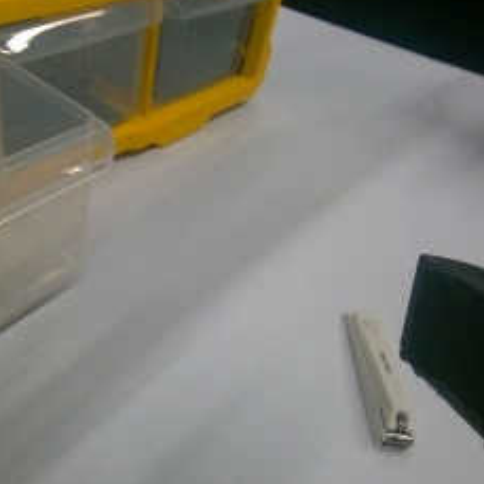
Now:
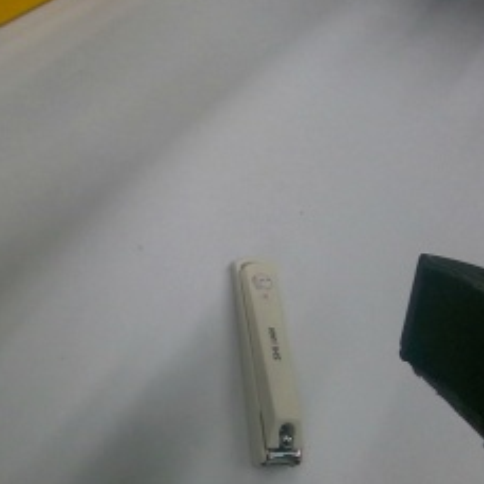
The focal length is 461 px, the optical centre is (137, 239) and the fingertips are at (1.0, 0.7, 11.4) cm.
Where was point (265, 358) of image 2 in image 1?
[379, 370]
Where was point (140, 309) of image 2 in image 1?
[280, 337]
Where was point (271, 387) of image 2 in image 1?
[387, 388]
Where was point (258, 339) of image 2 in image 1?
[373, 358]
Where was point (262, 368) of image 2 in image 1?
[378, 377]
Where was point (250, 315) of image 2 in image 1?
[364, 344]
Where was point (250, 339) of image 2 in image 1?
[366, 359]
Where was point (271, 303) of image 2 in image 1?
[379, 338]
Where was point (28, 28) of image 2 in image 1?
[181, 149]
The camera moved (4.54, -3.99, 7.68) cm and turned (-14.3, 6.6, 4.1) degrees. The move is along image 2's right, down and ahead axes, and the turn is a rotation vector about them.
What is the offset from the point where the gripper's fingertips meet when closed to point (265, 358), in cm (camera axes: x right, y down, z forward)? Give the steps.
Match in image 1: (379, 370)
Lens distortion: small
With the camera's turn undone = (379, 370) rotated by (14.3, -6.6, -4.1) degrees = (312, 234)
Shift in y = 234 - 358 = -124 px
Pixels from centre = 234 - 239 = -5 px
Depth = (focal length * move down - pixels from centre * move ahead) / shift = (461 * (-3.99) - (-5) * 7.68) / (-124) = (-1839.39 - (-38.4)) / (-124) = -1800.99 / (-124) = 14.5 cm
Right of the camera = (x - centre x) * depth / focal length = (265 - 137) * 14.5 / 461 = 4.0 cm
Down from the camera = (y - centre y) * depth / focal length = (358 - 239) * 14.5 / 461 = 3.7 cm
Offset = (right, down, depth) - fingertips = (4.0, 3.7, 14.5) - (1.0, 0.7, 11.4) = (3.0, 3.0, 3.1) cm
Between the fingers? no
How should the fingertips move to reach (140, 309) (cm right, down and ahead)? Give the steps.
Match in image 1: (280, 337)
Lens distortion: small
With the camera's turn undone = (280, 337) rotated by (14.3, -6.6, -4.1) degrees = (224, 211)
Shift in y = 211 - 309 = -98 px
Pixels from centre = 211 - 239 = -28 px
Depth = (focal length * move down - pixels from centre * move ahead) / shift = (461 * (-3.99) - (-28) * 7.68) / (-98) = (-1839.39 - (-215.04)) / (-98) = -1624.35 / (-98) = 16.6 cm
Right of the camera = (x - centre x) * depth / focal length = (140 - 137) * 16.6 / 461 = 0.1 cm
Down from the camera = (y - centre y) * depth / focal length = (309 - 239) * 16.6 / 461 = 2.5 cm
Offset = (right, down, depth) - fingertips = (0.1, 2.5, 16.6) - (1.0, 0.7, 11.4) = (-0.9, 1.8, 5.2) cm
Between the fingers? no
